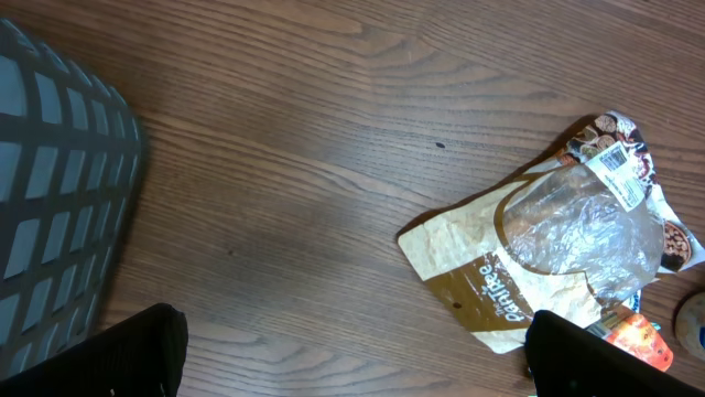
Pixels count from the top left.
The grey basket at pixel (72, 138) sideways from the fingers: how far in cm? A rough figure will do. Return JSON. Positive means right. Answer: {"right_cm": -14}
How far from the camera would you say the grey basket is in cm? A rough figure will do. Return JSON. Answer: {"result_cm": 18}
how far is the grey basket off the gripper line vertically in the hand cam
Measure in cm. A rough figure will do. Return JSON. Use signs: + is up. Answer: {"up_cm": 2}
